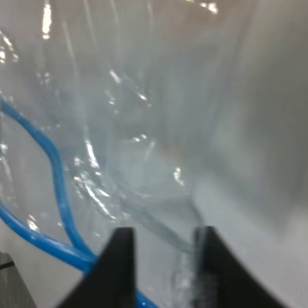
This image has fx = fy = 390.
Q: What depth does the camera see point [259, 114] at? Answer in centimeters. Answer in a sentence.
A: From the lens, point [259, 114] is about 13.8 centimeters away.
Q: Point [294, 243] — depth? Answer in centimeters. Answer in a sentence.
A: Along the camera's viewing axis, point [294, 243] is 13.1 centimeters out.
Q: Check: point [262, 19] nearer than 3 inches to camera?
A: No
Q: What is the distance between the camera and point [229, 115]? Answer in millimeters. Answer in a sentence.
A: The depth of point [229, 115] is 151 millimeters.
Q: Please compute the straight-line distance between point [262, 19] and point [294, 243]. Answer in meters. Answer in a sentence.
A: The distance of point [262, 19] from point [294, 243] is about 0.077 meters.
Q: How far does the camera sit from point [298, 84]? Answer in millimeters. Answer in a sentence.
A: The range from the camera to point [298, 84] is 125 millimeters.
